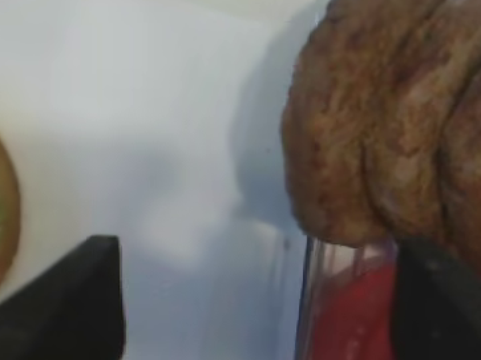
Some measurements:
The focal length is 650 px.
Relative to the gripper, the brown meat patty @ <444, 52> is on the right.
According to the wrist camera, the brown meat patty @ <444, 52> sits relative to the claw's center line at 0.03 metres up.
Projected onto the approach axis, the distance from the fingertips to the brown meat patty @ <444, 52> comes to 0.08 metres.
